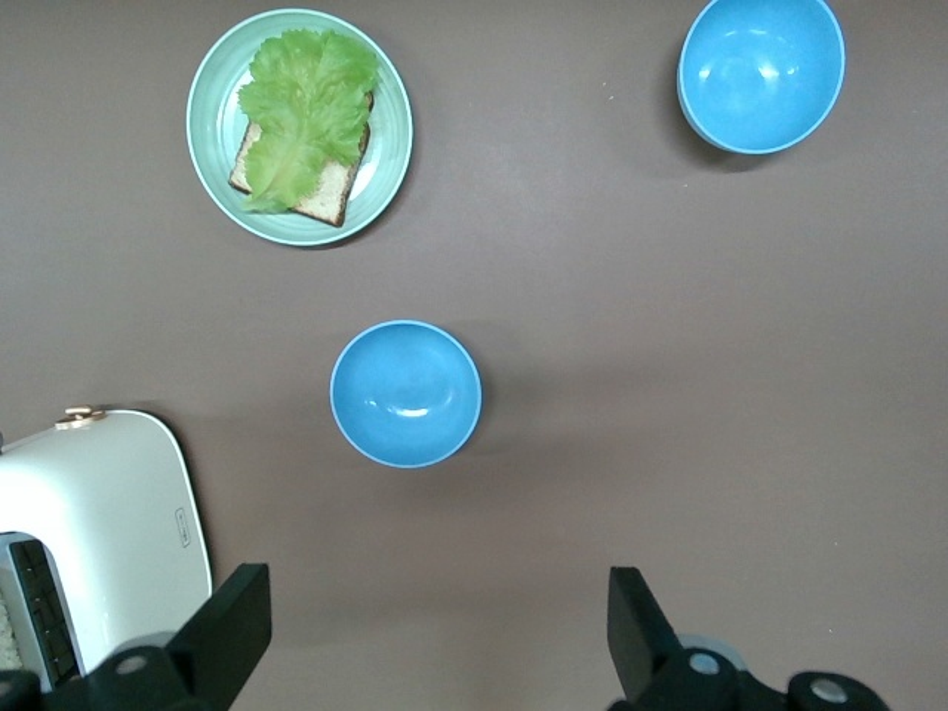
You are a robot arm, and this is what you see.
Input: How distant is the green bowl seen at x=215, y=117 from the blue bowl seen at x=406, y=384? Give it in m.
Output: I get 0.296 m.
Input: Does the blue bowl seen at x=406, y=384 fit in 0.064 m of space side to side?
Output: Nope.
